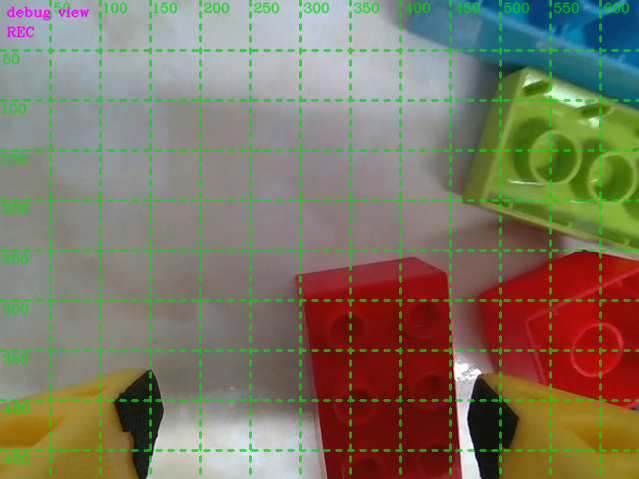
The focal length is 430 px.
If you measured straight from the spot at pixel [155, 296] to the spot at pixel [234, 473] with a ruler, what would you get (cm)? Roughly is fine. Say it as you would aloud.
Five centimetres

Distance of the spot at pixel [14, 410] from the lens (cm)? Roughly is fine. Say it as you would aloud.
Seven centimetres

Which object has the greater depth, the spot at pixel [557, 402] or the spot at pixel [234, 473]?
The spot at pixel [234, 473]

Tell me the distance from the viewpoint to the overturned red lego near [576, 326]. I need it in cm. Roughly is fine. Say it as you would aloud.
Nine centimetres

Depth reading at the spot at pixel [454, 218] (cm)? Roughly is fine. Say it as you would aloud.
Eleven centimetres

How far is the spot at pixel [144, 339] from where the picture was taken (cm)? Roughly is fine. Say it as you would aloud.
Ten centimetres

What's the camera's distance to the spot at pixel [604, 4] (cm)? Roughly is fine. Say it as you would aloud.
Nine centimetres

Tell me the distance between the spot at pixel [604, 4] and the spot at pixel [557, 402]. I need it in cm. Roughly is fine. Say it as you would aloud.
Eight centimetres

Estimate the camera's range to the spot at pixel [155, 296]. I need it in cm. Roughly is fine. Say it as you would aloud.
Ten centimetres

